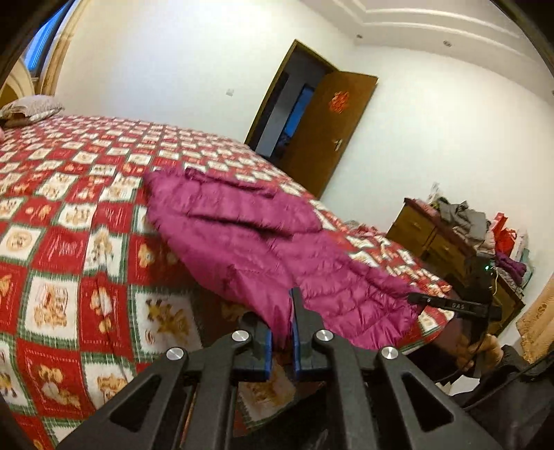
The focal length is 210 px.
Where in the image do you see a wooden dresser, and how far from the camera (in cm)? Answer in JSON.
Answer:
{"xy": [436, 239], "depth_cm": 105.6}

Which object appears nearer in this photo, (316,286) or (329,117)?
(316,286)

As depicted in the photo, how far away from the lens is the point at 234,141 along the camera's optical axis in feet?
4.32

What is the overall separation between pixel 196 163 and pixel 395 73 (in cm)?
244.1

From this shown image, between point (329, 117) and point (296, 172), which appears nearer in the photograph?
point (329, 117)

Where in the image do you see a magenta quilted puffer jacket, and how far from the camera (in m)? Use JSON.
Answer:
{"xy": [249, 239], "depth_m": 0.342}

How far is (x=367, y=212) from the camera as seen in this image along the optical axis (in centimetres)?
202.8

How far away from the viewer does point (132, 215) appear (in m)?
0.29

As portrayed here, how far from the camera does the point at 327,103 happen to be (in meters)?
2.29

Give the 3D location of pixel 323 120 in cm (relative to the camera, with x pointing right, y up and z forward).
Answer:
(56.0, 149.0, 236.3)

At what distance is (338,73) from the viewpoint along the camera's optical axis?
211.9 cm

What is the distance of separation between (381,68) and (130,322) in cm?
295.3

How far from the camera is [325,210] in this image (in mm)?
755

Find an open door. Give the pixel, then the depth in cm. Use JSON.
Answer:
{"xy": [332, 128], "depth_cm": 227.0}

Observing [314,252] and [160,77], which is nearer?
[314,252]

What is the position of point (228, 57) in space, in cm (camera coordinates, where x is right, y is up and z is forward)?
(-53.4, 187.3, 157.3)

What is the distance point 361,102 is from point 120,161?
7.969ft

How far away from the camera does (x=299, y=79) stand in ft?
11.11

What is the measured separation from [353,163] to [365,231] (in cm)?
81.6

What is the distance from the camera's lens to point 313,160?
2536 mm
